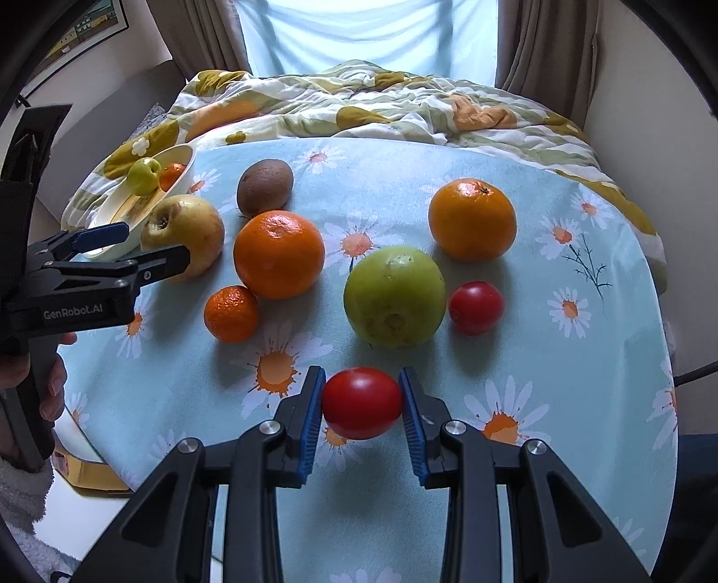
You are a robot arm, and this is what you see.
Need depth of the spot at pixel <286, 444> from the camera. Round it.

around 7 centimeters

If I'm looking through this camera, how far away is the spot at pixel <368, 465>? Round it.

around 13 centimeters

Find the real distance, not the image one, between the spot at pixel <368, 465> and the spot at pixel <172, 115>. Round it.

around 130 centimeters

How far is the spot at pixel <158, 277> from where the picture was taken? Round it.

around 12 centimeters

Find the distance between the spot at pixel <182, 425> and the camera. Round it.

around 14 centimeters

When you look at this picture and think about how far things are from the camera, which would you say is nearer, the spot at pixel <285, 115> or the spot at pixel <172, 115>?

the spot at pixel <285, 115>

